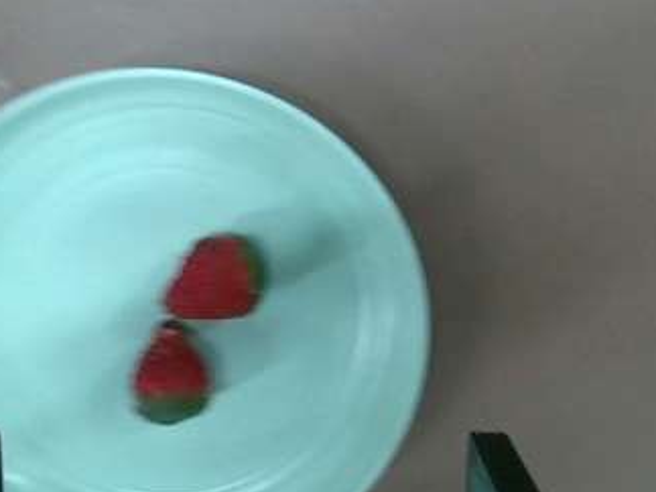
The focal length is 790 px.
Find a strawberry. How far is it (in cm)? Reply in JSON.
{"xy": [220, 283], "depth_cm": 28.0}
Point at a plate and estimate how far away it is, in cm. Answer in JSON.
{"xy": [39, 244], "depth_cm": 30.2}
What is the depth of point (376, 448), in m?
0.301
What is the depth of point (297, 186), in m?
0.297
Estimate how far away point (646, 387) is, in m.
0.321
